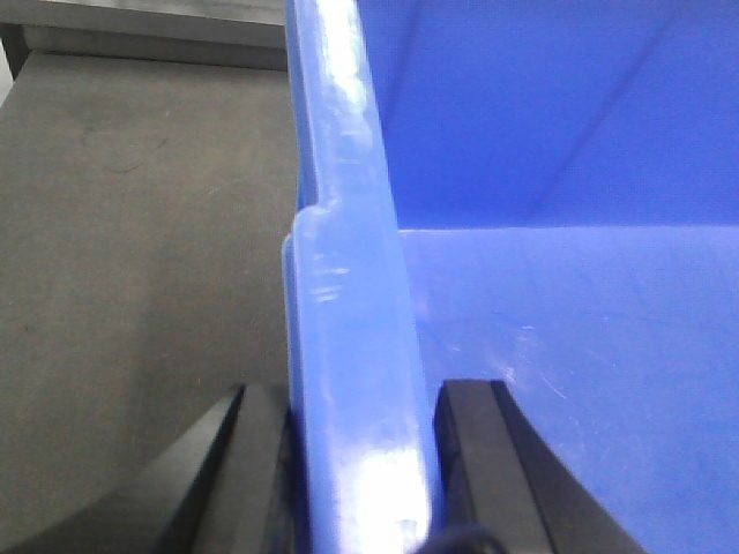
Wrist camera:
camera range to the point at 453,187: 0.31 meters
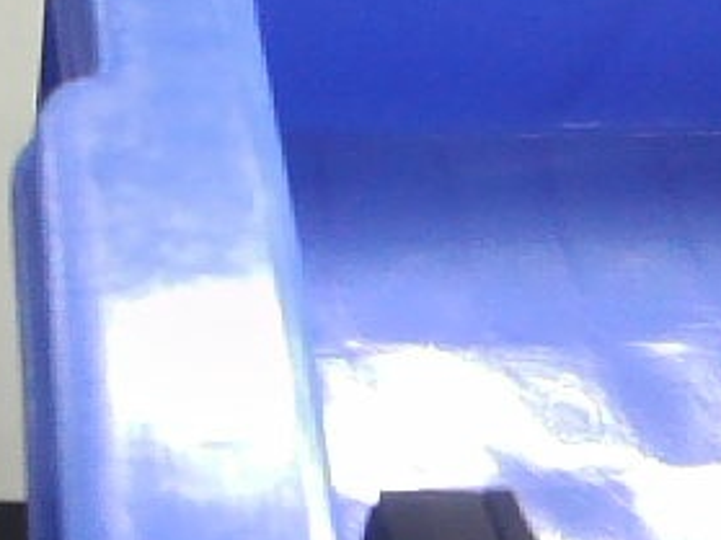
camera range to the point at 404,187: 0.34 meters
